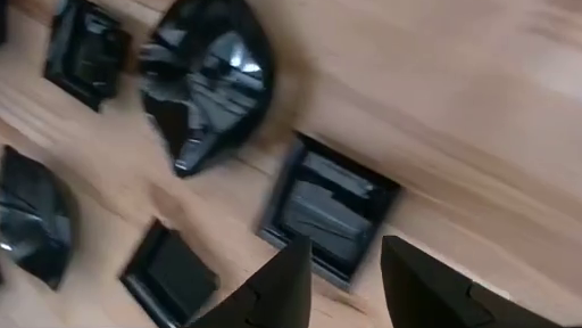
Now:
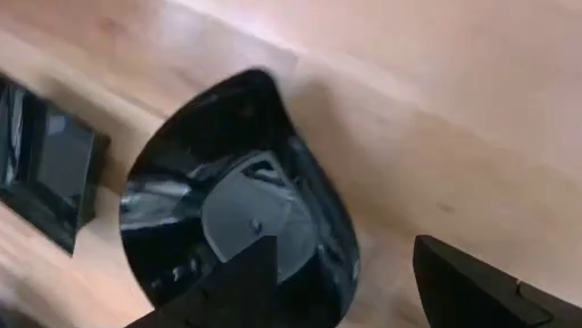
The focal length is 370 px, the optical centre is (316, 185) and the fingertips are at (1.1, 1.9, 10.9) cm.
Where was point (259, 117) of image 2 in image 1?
[226, 2]
